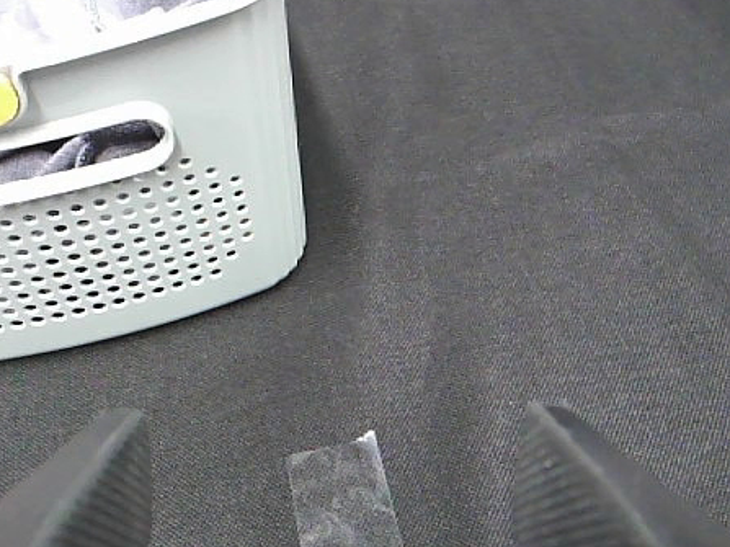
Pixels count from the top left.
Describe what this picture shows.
A pale grey-green basket with small round holes and cloth inside sits on a dark surface, with a strip of tape between two ridged gripper fingers in the foreground.
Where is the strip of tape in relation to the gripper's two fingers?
Between the two fingers
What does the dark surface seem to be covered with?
It seems to be covered with dark woven fabric.
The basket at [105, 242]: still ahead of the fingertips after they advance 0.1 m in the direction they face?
yes
